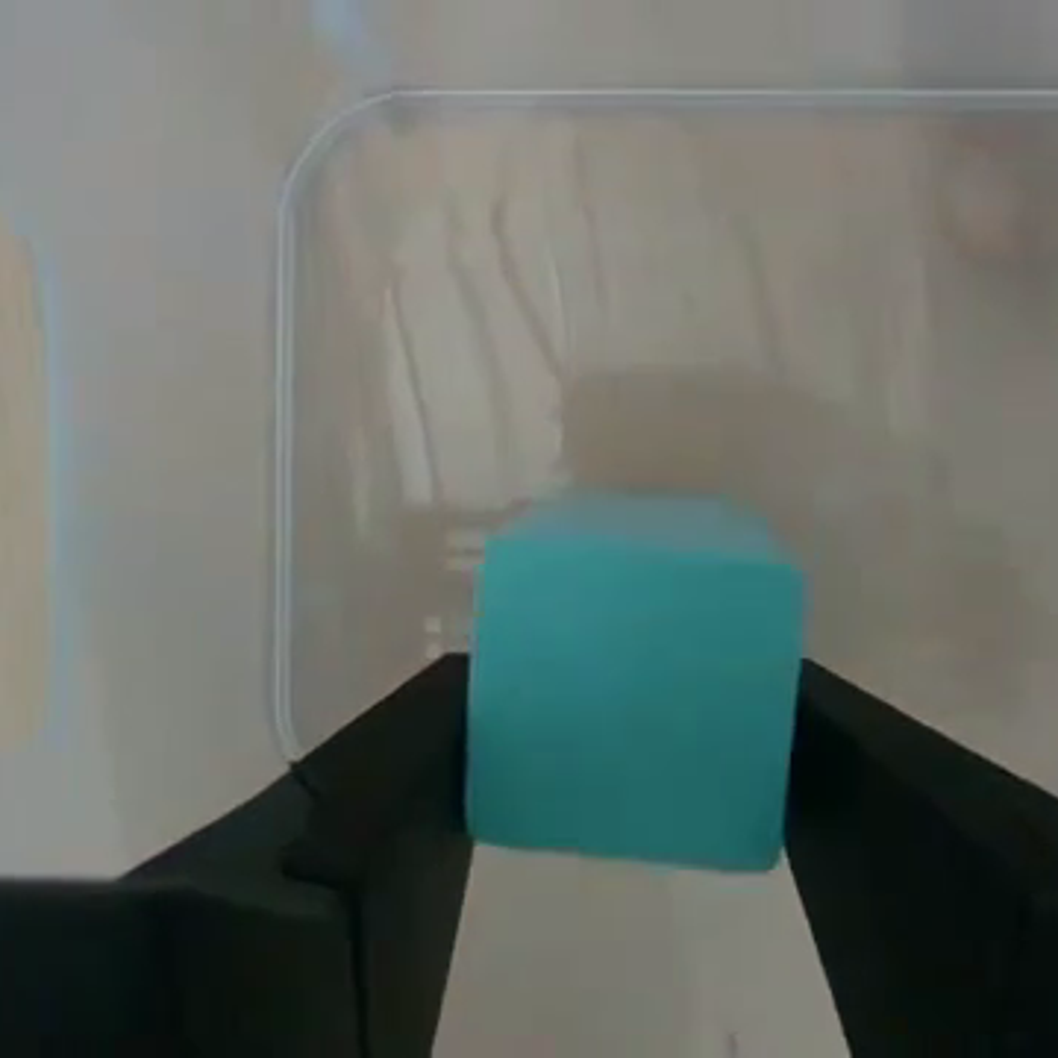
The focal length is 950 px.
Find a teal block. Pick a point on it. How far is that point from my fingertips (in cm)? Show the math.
Where the fingertips would meet: at (629, 704), depth ≈ 11.0 cm
Teal block: at (639, 683), depth ≈ 8.6 cm
Forward = object depth - fingertip depth = 8.6 - 11.0 = -2.4 cm
Right of the fingertips ≈ -0.1 cm
Down from the fingertips ≈ -0.6 cm
Total distance = sqrt(forward^2 + right^2 + down^2) = sqrt((-2.4)^2 + (-0.1)^2 + (-0.6)^2) = 2.5 cm
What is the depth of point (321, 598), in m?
0.159
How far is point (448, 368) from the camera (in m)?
0.154
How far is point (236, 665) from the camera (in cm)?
16.1
